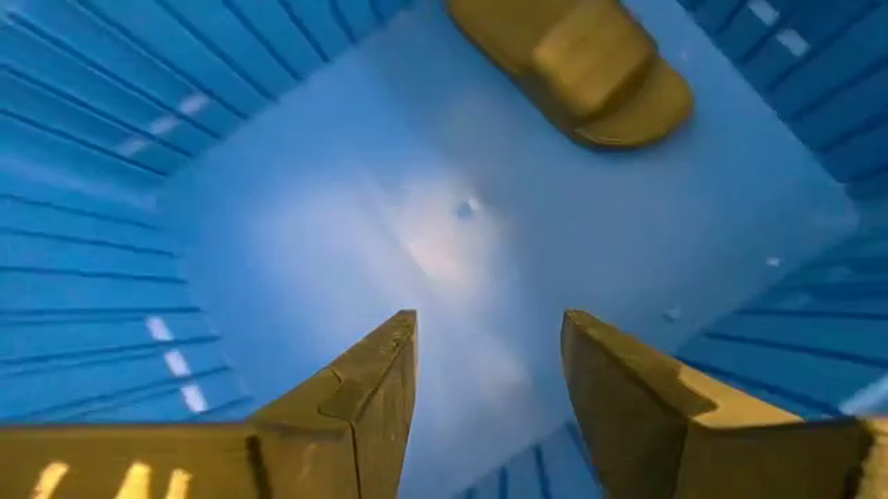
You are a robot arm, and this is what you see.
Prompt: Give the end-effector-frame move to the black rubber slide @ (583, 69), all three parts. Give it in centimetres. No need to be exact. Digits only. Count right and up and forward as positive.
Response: (9, 6, 26)

